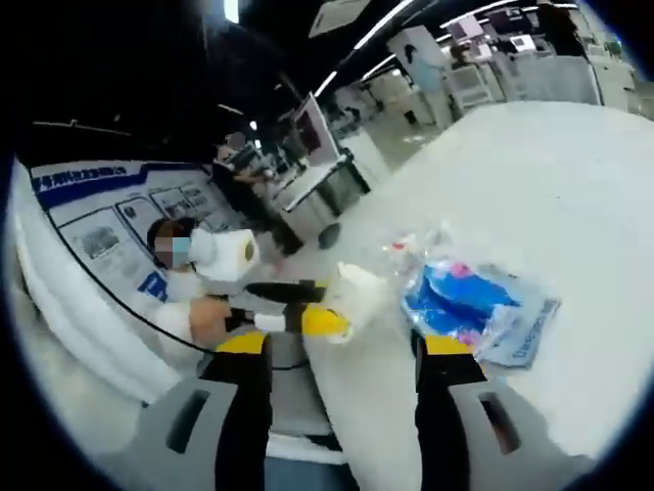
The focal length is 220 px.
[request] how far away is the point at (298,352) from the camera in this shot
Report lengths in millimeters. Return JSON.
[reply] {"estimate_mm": 369}
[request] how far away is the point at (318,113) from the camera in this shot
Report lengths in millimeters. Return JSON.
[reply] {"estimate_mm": 615}
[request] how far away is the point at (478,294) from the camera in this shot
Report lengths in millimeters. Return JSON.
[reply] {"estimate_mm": 211}
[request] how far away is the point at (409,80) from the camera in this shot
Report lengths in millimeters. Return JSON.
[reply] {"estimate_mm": 3585}
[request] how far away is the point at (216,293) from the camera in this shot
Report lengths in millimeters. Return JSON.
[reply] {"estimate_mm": 211}
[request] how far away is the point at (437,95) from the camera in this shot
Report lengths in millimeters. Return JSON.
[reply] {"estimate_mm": 2668}
